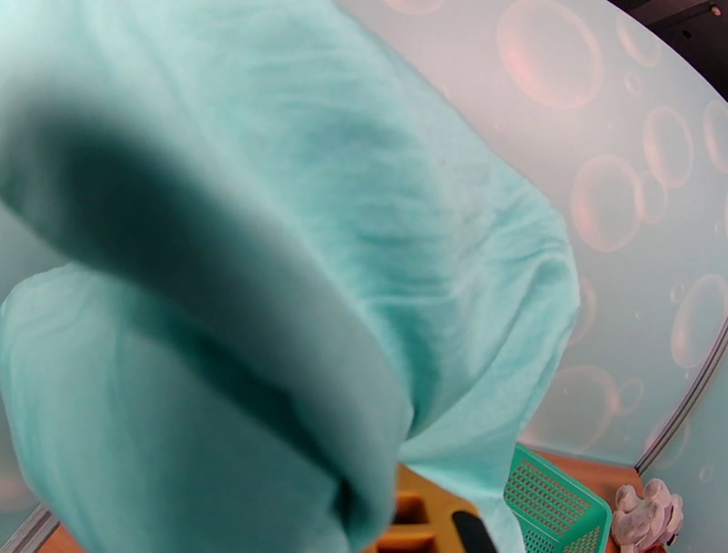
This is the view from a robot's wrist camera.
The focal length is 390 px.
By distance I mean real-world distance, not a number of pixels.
The distance from the point at [423, 71] to the point at [592, 110] is 323 millimeters.
In this image, the depth of the point at [565, 98] is roughly 527 millimeters.
From the lens, the point at [423, 71] is about 567 millimeters away.
From the point at [589, 334] to the point at [546, 530] it is 397 millimeters.
The camera depth at the point at [546, 530] is 478 millimeters.
Looking at the point at [638, 455] and the point at [607, 239], what sits nearer the lens is the point at [607, 239].
The estimated depth of the point at [592, 110] from the camera is 520 millimeters.
